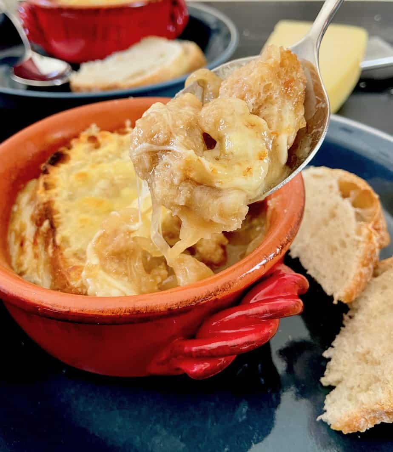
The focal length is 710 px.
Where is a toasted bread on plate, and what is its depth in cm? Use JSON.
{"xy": [340, 232], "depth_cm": 34.5}
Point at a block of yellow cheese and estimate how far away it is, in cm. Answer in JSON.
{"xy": [331, 55], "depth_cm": 48.5}
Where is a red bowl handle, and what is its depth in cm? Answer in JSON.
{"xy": [235, 327], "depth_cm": 26.6}
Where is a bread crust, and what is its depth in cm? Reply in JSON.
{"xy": [365, 229], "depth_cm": 32.9}
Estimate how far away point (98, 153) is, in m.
0.346
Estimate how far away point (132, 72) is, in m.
0.498
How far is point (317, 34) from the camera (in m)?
0.310
